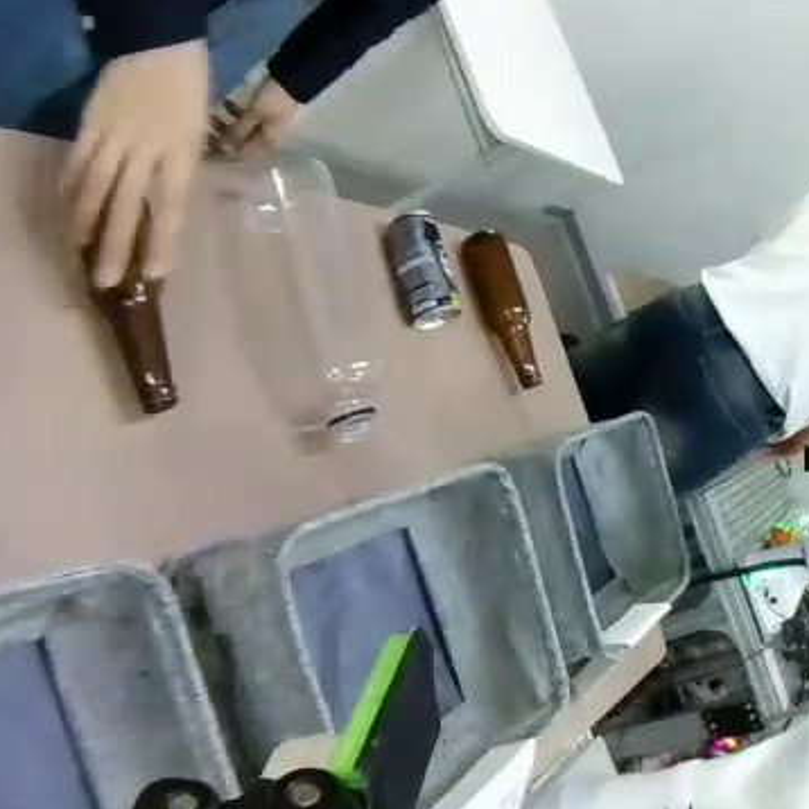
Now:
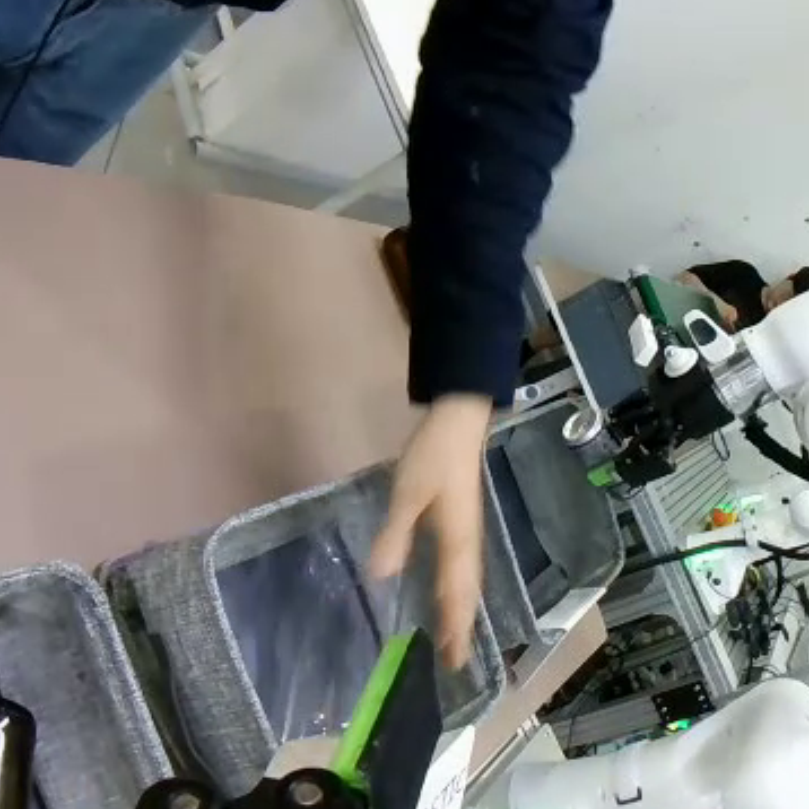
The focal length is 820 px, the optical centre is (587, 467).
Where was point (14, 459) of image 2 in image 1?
[83, 450]
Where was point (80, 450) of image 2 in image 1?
[150, 443]
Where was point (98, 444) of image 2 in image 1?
[169, 437]
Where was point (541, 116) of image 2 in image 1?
moved
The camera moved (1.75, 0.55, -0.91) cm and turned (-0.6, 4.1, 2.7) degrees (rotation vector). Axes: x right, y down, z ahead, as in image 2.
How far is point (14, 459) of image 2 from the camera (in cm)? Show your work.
Same point in image 1: (83, 450)
Lens distortion: too large to triangulate
Depth: about 46.6 cm
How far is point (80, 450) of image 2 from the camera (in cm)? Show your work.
Same point in image 1: (150, 443)
Lens distortion: too large to triangulate
Depth: about 53.4 cm
